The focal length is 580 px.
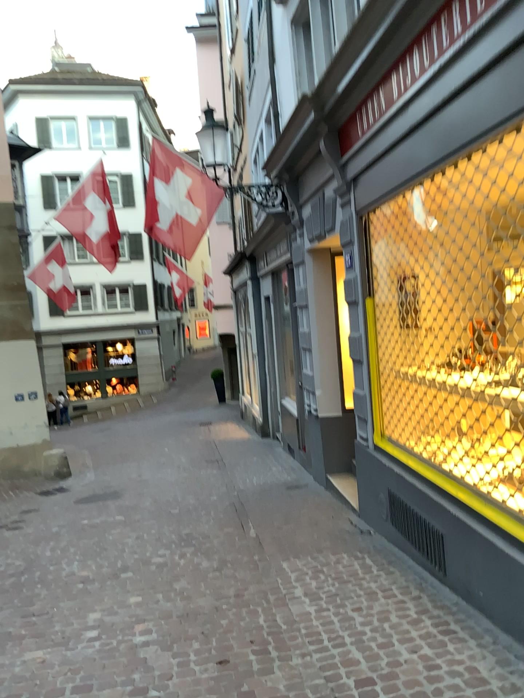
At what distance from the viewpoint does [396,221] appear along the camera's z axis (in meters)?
4.48

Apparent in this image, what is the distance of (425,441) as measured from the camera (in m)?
4.50

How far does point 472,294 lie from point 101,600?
11.0ft

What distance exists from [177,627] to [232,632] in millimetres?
380

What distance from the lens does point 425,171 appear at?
373cm

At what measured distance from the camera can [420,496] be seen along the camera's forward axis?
413cm

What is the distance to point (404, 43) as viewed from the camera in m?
3.64

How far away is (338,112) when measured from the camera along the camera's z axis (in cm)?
480

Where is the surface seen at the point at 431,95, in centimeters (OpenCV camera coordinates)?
(101, -145, 344)

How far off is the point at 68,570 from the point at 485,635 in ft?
11.2

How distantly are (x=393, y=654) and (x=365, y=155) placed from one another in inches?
135

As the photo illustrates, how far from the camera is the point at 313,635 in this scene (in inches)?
134

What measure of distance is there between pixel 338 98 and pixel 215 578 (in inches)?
153

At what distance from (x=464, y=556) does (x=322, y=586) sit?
110cm

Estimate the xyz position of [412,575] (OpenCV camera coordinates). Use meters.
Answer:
(1.07, 1.66, 4.13)

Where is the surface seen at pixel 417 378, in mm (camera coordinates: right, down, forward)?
(1219, 293, 4527)

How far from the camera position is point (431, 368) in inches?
168

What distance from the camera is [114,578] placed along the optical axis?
4.68m
